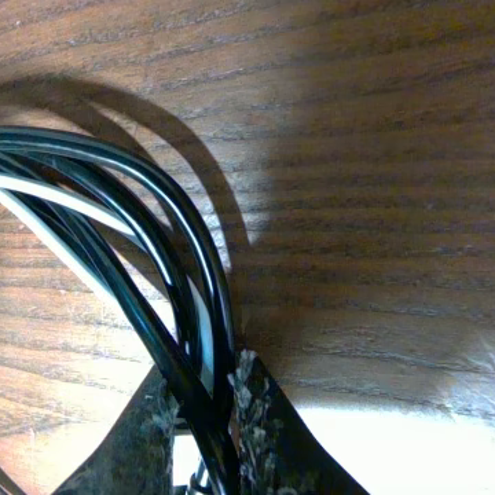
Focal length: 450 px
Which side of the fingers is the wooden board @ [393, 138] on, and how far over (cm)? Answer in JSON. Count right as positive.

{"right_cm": 3.1}

